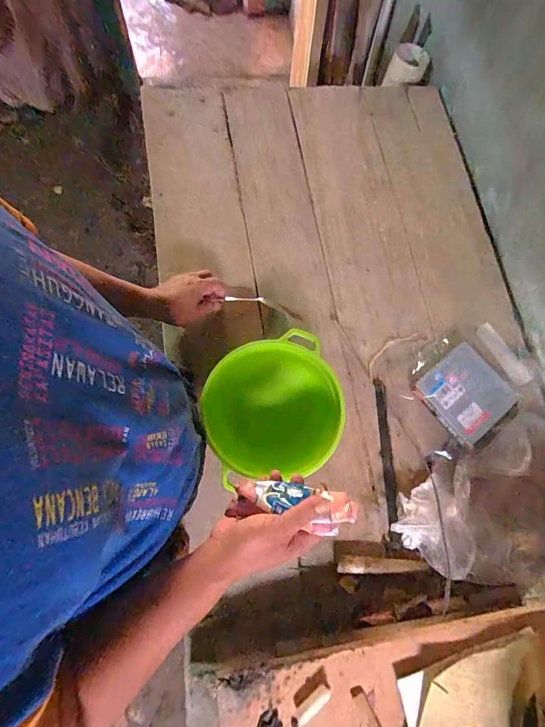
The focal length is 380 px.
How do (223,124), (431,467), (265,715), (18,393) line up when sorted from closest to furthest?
(18,393) → (265,715) → (431,467) → (223,124)

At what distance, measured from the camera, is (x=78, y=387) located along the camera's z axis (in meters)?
0.279

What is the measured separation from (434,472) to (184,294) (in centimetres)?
51.0

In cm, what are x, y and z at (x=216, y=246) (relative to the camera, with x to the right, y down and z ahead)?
(-10.6, -22.3, 71.5)

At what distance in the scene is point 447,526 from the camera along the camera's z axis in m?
0.590

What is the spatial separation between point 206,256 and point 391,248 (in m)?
0.372

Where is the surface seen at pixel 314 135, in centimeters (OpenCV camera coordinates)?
(9.8, -52.4, 86.5)

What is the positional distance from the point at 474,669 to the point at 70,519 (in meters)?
0.565

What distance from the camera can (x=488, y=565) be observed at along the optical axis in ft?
1.904

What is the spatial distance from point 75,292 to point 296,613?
556mm

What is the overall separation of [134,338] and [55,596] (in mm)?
216

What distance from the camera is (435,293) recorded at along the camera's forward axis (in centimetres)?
73.1

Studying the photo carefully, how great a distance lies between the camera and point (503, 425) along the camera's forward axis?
656 mm

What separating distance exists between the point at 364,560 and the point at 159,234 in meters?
0.700

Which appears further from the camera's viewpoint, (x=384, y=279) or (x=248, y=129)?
(x=248, y=129)

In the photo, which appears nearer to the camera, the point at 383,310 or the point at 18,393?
the point at 18,393

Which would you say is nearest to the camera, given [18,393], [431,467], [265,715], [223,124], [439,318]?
[18,393]

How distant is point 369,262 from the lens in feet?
2.467

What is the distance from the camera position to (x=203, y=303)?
0.655 meters

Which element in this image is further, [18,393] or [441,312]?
[441,312]

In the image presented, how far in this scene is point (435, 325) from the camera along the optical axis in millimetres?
710

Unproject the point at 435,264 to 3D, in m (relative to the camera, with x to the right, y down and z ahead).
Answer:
(0.324, -0.197, 0.748)

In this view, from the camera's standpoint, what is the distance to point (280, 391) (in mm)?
622
